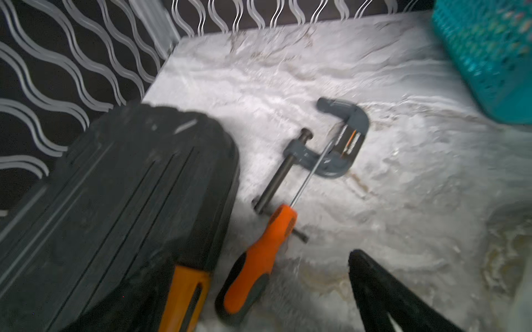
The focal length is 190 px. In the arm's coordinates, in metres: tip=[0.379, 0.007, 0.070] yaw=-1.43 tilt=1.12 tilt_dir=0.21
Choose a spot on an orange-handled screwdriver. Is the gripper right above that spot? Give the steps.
Orange-handled screwdriver: at (258, 258)
Spot straight below the gripper: (271, 273)
Gap right in the image ≈ -0.009 m
Gap up in the image ≈ 0.008 m
Image right, in the arm's axes = (cos(yaw), sin(yaw)) = (cos(-1.43), sin(-1.43)) = (0.140, -0.990)
Image up, in the arm's axes = (-sin(yaw), cos(yaw)) = (0.990, 0.140)
Move = gap right × image right + gap up × image up = -0.009 × (0.140, -0.990) + 0.008 × (0.990, 0.140) = (0.007, 0.010) m
New position = tip + move = (0.379, 0.007) + (0.007, 0.010) = (0.386, 0.017) m
Length of the move = √(0.007² + 0.010²) = 0.012 m
Lined up (within 0.02 m)? 0.012 < 0.02, so yes
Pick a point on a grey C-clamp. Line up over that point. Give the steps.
Grey C-clamp: at (360, 123)
Spot straight below the gripper: (271, 273)
Gap right in the image ≈ 0.098 m
Gap up in the image ≈ 0.129 m
Image right, in the arm's axes = (cos(yaw), sin(yaw)) = (cos(-1.43), sin(-1.43)) = (0.140, -0.990)
Image up, in the arm's axes = (-sin(yaw), cos(yaw)) = (0.990, 0.140)
Move = gap right × image right + gap up × image up = 0.098 × (0.140, -0.990) + 0.129 × (0.990, 0.140) = (0.141, -0.079) m
New position = tip + move = (0.379, 0.007) + (0.141, -0.079) = (0.520, -0.072) m
Length of the move = √(0.141² + (-0.079)²) = 0.162 m
Lined up already (within 0.02 m)? 0.162 ≥ 0.02, so no
